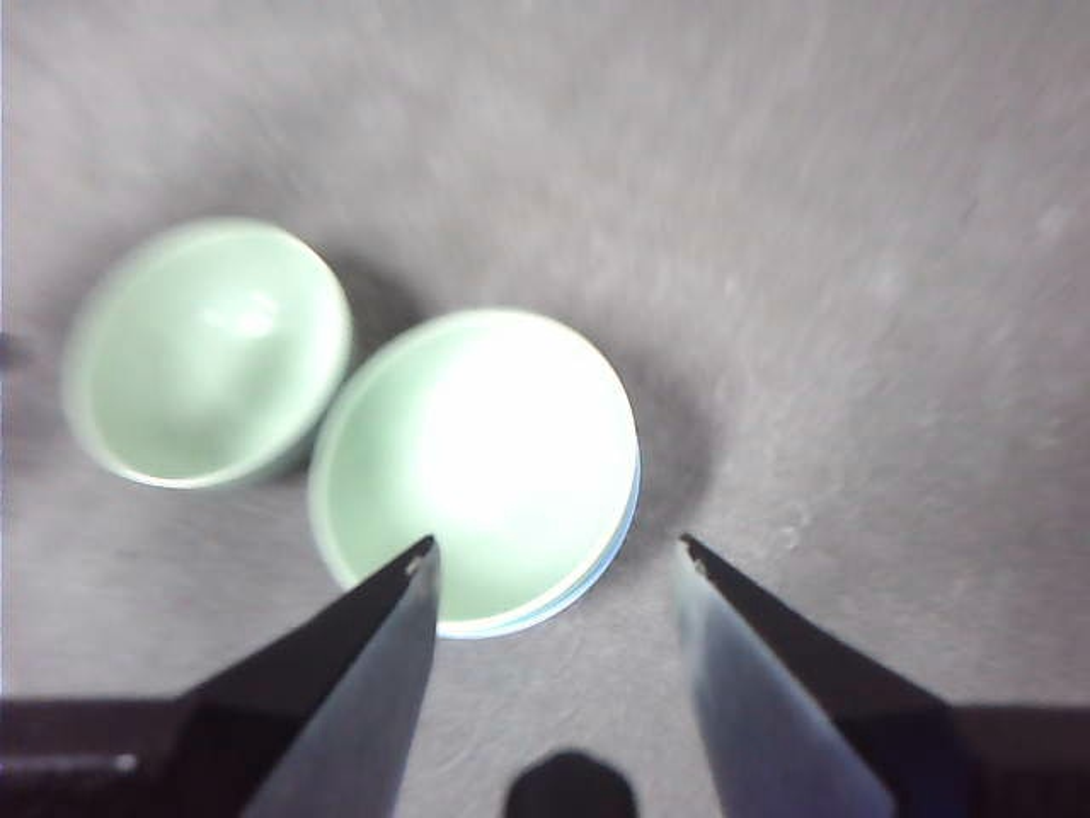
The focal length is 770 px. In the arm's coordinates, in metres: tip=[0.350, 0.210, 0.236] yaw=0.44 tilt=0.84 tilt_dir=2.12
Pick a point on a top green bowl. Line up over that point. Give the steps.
Top green bowl: pixel (210, 350)
Where the gripper would land: (614, 693)
Error right in the picture ~ -0.208 m
Error up in the picture ~ 0.170 m
Picture right, in the arm's axes = (cos(yaw), sin(yaw)) = (cos(0.44), sin(0.44)) = (0.905, 0.426)
Picture up, in the arm's axes = (-sin(yaw), cos(yaw)) = (-0.426, 0.905)
Move = error right * picture right + error up * picture up = -0.208 * (0.905, 0.426) + 0.170 * (-0.426, 0.905) = (-0.261, 0.065) m
Target = tip + move = (0.350, 0.210) + (-0.261, 0.065) = (0.089, 0.275) m
Distance to move = sqrt((-0.261)**2 + 0.065**2) = 0.269 m
Already lined up (within 0.02 m)? 0.269 >= 0.02, so no
